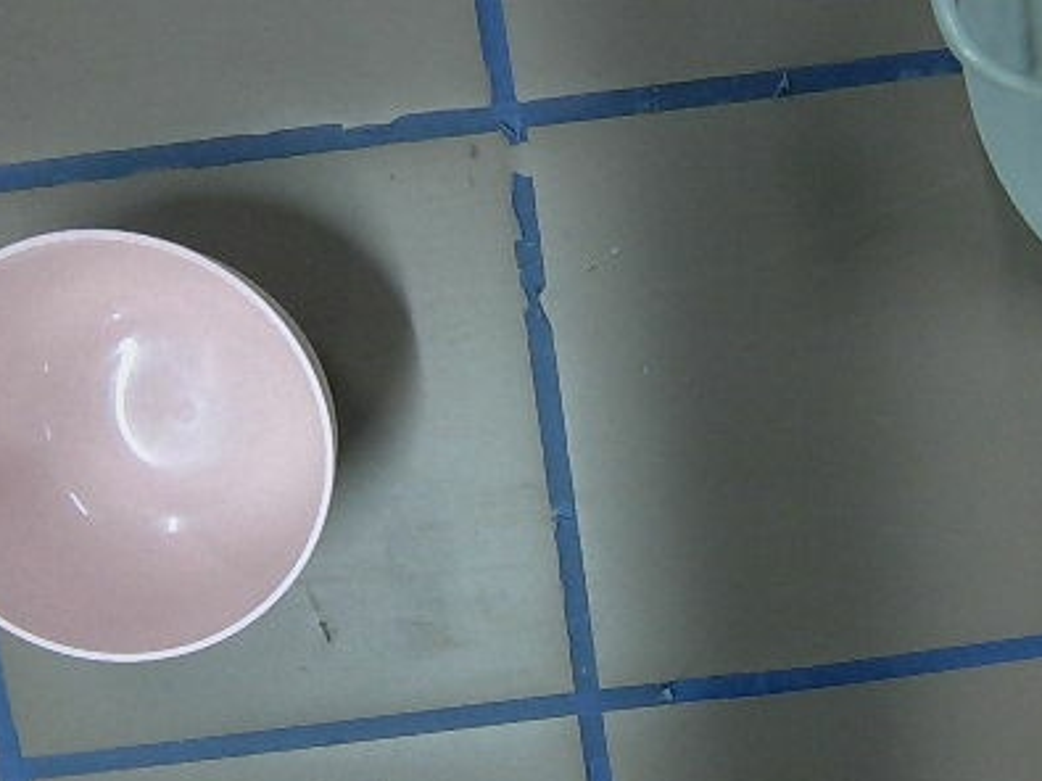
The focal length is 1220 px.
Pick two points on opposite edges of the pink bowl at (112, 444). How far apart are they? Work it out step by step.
Actual size ≈ 14.4 cm
Edges: (110, 233), (110, 658)
Size in pixels = 658 - 233 = 425 px
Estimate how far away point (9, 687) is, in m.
0.50
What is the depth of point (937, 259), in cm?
47.2
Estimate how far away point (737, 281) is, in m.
0.47
